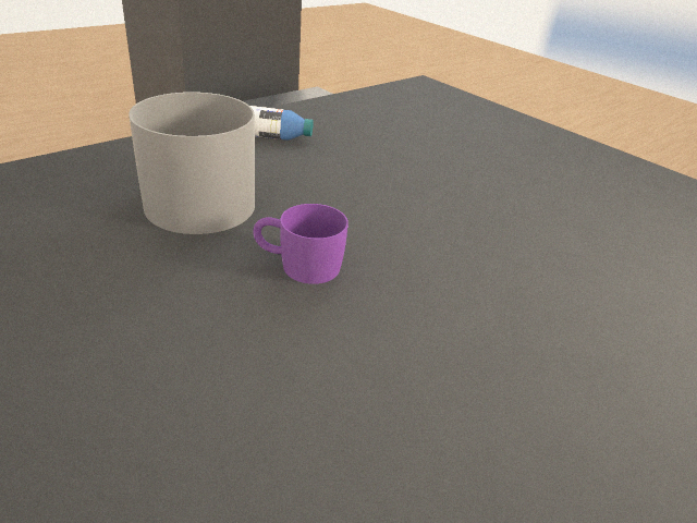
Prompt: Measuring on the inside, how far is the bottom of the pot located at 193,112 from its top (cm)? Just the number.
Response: 12.8

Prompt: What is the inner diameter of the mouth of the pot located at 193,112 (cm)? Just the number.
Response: 15.1

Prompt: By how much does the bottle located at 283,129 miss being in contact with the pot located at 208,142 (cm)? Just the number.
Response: 16.3

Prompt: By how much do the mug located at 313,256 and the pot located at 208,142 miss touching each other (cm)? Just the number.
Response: 7.1

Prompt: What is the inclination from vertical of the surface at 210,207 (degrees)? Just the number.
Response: 1

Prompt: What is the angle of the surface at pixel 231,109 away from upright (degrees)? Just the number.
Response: 0

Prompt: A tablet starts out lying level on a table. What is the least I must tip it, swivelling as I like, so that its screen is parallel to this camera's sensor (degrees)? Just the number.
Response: 55

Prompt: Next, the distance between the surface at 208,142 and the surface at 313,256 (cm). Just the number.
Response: 18.8

